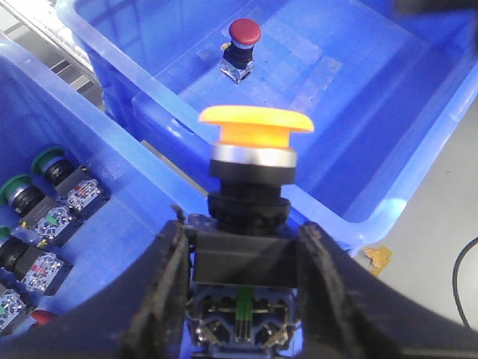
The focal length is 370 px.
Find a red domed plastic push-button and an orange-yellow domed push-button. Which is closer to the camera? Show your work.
Red domed plastic push-button: at (244, 30), depth ≈ 43.2 cm
Orange-yellow domed push-button: at (249, 126), depth ≈ 9.9 cm
Compare the depths: 9.9 < 43.2
Closer: orange-yellow domed push-button
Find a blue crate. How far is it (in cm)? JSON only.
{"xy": [384, 81], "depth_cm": 52.1}
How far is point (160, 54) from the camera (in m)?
0.460
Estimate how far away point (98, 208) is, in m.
0.393
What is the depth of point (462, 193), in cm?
132.5
